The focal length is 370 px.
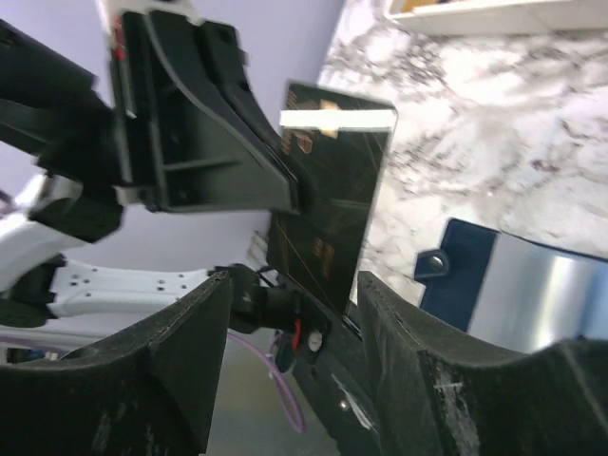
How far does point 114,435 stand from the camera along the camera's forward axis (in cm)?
6.4

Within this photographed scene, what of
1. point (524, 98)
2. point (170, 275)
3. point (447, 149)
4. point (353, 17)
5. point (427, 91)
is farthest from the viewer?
point (353, 17)

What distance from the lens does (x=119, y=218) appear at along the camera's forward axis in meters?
0.303

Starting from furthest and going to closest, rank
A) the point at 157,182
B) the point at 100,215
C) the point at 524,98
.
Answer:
the point at 524,98 > the point at 100,215 > the point at 157,182

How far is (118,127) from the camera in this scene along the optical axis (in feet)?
0.638

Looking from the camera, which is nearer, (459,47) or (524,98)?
(524,98)

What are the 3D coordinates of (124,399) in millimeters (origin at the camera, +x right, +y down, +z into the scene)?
(-32, 30, 64)

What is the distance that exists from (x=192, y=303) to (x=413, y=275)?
236mm

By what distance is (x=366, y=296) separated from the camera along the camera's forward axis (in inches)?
4.83

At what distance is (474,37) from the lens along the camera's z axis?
1.318 feet

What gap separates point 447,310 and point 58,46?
2.349 feet

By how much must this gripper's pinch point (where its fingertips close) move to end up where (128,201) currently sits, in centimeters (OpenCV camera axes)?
(-8.5, -3.4, 4.0)

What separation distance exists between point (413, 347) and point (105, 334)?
0.771 metres

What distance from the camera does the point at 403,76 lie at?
1.634ft

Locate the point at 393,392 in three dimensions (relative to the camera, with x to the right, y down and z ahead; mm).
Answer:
(20, 38, 86)

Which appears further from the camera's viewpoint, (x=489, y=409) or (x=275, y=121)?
(x=275, y=121)

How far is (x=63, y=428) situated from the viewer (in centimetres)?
5.4

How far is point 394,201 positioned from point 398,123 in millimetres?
110

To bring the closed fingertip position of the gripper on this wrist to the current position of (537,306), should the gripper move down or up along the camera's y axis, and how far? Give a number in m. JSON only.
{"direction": "down", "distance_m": 0.034}

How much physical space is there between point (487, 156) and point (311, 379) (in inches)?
14.37

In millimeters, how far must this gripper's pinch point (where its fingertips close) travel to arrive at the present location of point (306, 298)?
438

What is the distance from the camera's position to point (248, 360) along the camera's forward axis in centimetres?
71.7

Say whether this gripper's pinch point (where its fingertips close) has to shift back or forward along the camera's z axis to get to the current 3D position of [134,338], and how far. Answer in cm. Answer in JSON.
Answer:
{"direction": "back", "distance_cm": 6.6}

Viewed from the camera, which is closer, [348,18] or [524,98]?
[524,98]

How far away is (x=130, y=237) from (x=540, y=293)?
712 mm

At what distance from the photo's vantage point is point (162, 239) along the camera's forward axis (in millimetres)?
773

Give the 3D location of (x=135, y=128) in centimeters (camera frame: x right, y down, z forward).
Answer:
(-9.1, -5.4, 19.6)
